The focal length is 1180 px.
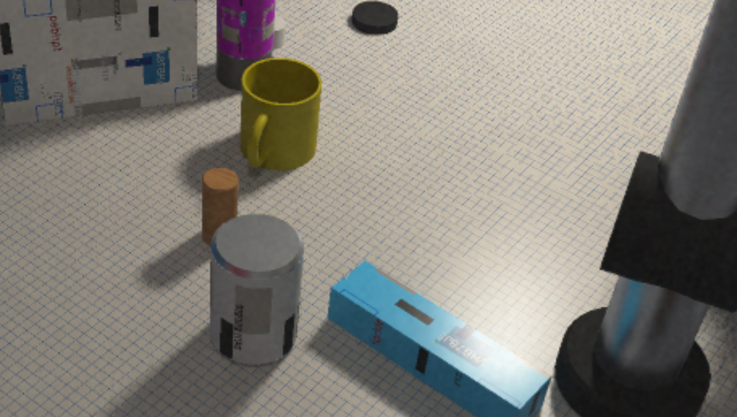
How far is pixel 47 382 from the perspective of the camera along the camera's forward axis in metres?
0.941

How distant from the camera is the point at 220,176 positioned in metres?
1.043

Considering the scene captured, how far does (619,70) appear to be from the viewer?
1.354m

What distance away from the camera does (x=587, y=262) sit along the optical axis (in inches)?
43.81

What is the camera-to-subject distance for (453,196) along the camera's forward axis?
1.164 metres

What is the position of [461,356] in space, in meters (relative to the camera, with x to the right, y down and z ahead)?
(0.075, 0.119, 0.958)

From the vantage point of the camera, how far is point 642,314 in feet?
2.979

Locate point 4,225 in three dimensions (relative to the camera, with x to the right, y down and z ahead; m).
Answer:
(-0.335, 0.015, 1.071)

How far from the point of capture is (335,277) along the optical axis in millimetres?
1065

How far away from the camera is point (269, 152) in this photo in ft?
3.782

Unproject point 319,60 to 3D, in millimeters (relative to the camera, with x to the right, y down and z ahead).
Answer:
(-55, -163, 1313)

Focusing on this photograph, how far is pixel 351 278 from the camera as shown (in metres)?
1.011
